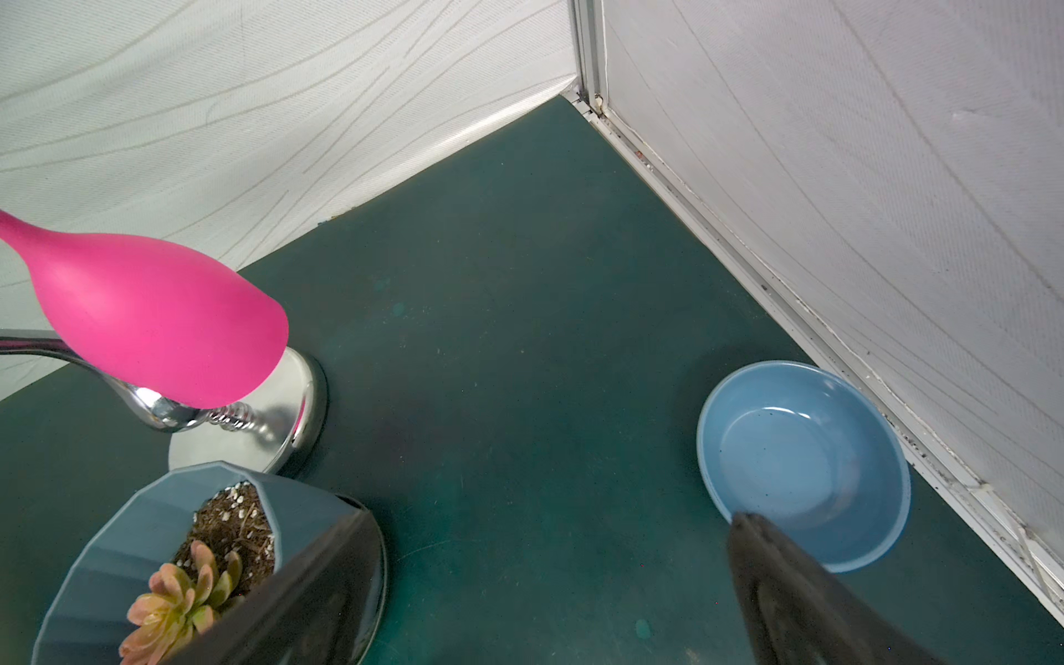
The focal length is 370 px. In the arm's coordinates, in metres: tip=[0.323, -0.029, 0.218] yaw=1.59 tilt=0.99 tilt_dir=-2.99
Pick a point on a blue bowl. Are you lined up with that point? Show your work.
Blue bowl: at (802, 461)
Going straight down, the gripper lands at: (600, 552)
Error right in the picture ≈ 0.148 m
Error up in the picture ≈ 0.054 m
Picture right, in the arm's axes = (cos(yaw), sin(yaw)) = (cos(1.59), sin(1.59)) = (-0.019, 1.000)
Picture up, in the arm's axes = (-sin(yaw), cos(yaw)) = (-1.000, -0.019)
Move = error right · picture right + error up · picture up = 0.148 · (-0.019, 1.000) + 0.054 · (-1.000, -0.019) = (-0.057, 0.147) m
Target = tip + move = (0.323, -0.029) + (-0.057, 0.147) = (0.266, 0.118) m
Length of the move = √((-0.057)² + 0.147²) = 0.158 m
Lined up (within 0.02 m)? 0.158 ≥ 0.02, so no
